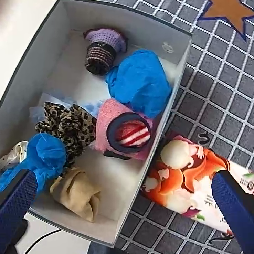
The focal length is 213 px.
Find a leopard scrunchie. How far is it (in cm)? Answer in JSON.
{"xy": [65, 125], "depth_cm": 25.8}
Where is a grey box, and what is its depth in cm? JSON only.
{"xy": [11, 95], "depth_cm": 25.2}
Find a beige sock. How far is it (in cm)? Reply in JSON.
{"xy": [76, 195], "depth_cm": 25.2}
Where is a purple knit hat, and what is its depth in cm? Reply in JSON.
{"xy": [102, 46], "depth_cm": 29.4}
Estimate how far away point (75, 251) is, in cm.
75.8
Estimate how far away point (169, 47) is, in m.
0.305
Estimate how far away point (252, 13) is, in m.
0.355
